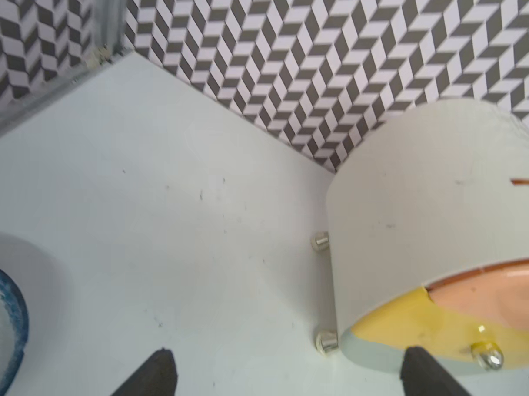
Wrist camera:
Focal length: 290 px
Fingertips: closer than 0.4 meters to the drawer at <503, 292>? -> yes
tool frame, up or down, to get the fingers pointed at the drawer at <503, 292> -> down
